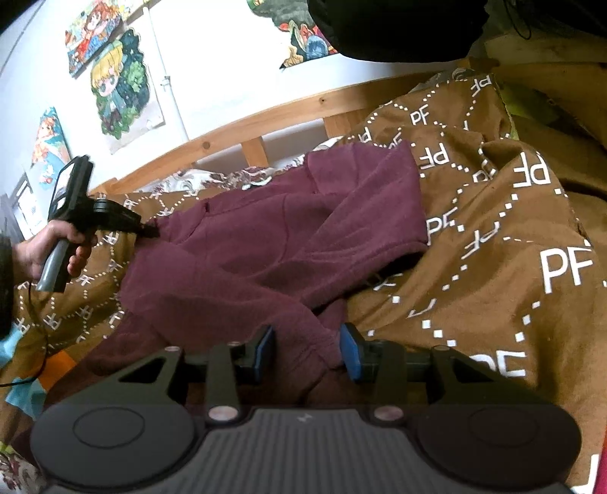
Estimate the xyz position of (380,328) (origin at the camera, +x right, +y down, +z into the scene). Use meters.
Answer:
(0.044, 0.039, 0.160)

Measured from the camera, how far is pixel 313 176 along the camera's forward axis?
378mm

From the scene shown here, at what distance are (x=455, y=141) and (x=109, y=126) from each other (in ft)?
2.991

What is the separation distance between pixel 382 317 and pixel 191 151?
60.8 cm

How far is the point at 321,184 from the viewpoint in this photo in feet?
1.176

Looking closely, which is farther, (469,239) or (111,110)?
(111,110)

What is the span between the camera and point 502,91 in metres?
0.235

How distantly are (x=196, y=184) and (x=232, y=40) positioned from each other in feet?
1.193

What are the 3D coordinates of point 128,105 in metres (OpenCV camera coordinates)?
(-0.516, -0.455, 0.598)

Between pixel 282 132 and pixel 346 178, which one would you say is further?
pixel 282 132

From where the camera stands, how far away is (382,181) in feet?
0.850

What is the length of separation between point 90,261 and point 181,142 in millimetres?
395

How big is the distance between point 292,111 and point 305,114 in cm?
2.7

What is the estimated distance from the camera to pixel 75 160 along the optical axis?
0.847 feet

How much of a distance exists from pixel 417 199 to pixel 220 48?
61.7 cm

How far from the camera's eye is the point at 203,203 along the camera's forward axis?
1.489 feet

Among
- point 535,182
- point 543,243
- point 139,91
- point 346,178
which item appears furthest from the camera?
point 139,91

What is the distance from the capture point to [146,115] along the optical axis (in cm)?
61.2

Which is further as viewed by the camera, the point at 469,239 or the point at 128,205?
the point at 128,205

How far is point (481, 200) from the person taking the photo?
0.168 m

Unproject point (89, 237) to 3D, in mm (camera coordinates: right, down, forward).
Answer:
(-294, -36, 299)

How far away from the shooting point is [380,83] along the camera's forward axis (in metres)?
0.454

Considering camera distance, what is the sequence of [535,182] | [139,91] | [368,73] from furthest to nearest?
[139,91] → [368,73] → [535,182]
